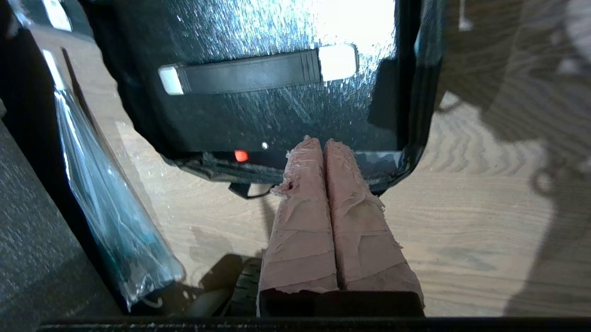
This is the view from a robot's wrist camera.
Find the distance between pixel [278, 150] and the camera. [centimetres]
Around 30.9 centimetres

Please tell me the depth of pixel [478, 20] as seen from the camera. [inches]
Around 13.0 inches

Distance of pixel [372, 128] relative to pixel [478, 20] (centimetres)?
Around 20.9 centimetres

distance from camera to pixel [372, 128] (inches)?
Around 9.8 inches

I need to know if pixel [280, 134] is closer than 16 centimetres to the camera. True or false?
False

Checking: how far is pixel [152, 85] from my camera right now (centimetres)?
Around 30.9 centimetres

